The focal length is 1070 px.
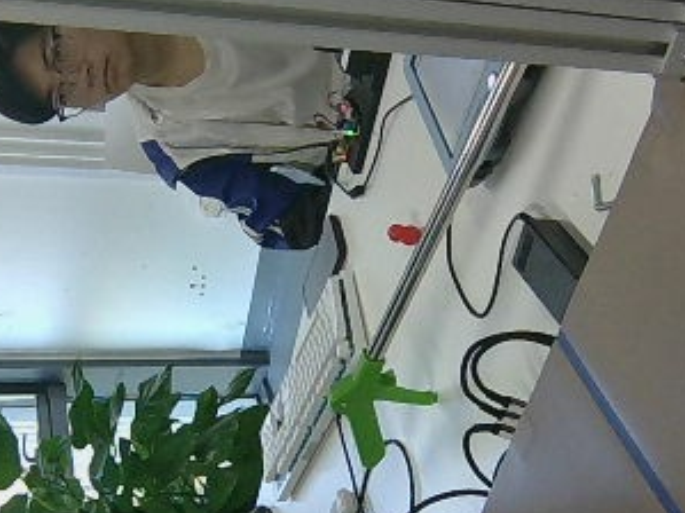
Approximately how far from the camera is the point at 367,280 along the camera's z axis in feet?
4.303

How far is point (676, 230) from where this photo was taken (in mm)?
634

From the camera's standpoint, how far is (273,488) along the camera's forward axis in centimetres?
168.5

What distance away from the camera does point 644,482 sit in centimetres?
65.3

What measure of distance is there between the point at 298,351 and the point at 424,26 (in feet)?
3.212

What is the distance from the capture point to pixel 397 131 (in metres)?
1.233

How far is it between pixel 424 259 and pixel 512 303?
88 millimetres

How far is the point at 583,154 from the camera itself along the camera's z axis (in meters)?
0.873

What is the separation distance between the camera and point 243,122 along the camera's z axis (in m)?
1.680

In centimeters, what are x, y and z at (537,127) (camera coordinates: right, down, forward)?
(16.7, -11.0, 94.1)

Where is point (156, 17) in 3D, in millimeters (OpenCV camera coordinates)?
(-88, -112, 513)

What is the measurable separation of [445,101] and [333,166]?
1.148 ft

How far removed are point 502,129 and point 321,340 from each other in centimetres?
47.8

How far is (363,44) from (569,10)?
0.110m

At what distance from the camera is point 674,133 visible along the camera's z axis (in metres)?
0.640

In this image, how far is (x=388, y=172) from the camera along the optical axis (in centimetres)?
125.3

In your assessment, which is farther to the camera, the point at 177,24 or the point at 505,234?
the point at 505,234

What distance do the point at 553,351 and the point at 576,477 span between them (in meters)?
0.091

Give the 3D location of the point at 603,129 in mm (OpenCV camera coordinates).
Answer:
(201, -97, 846)
